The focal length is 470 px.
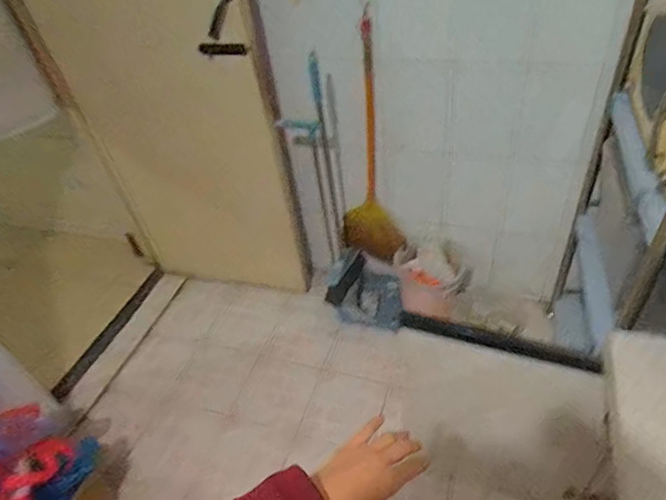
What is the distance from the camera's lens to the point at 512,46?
55.03 inches

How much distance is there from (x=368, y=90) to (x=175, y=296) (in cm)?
124.1

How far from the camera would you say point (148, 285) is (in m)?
2.37

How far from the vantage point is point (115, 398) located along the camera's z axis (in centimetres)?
180.3

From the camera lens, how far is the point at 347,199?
1736mm

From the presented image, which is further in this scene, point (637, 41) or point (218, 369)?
point (218, 369)

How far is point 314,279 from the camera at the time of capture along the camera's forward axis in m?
2.08

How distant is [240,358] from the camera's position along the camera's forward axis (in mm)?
1897

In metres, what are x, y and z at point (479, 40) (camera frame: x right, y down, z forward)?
(0.449, -0.640, 1.401)

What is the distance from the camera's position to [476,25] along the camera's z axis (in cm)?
137.7

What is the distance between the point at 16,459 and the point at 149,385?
648 millimetres

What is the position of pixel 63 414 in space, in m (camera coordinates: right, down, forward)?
(-0.955, 0.586, 1.731)

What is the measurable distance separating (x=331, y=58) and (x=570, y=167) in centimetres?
85.8

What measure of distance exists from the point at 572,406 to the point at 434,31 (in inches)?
42.84

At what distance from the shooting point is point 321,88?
135.7 centimetres

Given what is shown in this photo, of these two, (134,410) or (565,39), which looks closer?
(565,39)

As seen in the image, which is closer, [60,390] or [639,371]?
[639,371]

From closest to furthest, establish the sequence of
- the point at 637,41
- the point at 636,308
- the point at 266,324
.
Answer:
the point at 636,308 < the point at 637,41 < the point at 266,324

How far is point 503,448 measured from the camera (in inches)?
43.63

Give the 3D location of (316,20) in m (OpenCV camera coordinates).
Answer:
(-0.043, -0.639, 1.304)

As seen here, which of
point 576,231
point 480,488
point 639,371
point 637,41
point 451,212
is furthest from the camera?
point 451,212

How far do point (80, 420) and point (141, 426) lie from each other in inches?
8.11

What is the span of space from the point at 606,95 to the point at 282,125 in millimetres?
938
